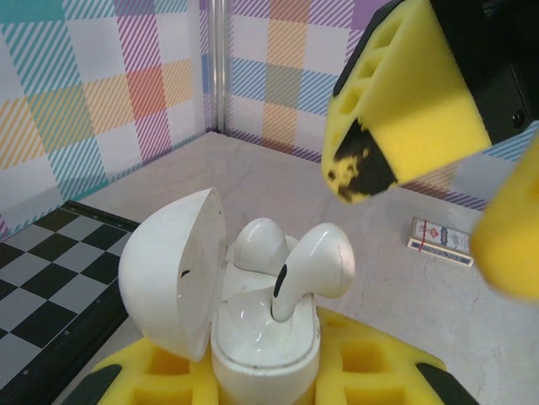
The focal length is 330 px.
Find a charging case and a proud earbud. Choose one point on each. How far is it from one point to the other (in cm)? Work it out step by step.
Charging case: at (262, 342), depth ≈ 5.6 cm
Proud earbud: at (295, 283), depth ≈ 6.3 cm
Gap across the image ≈ 1.0 cm
Depth gap = 6.3 - 5.6 = 0.7 cm
Total distance = √(gap across the image² + depth gap²) = √(1.0² + 0.7²) = 1.2 cm
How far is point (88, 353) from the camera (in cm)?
32.2
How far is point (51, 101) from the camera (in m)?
0.487
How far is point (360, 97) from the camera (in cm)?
10.6
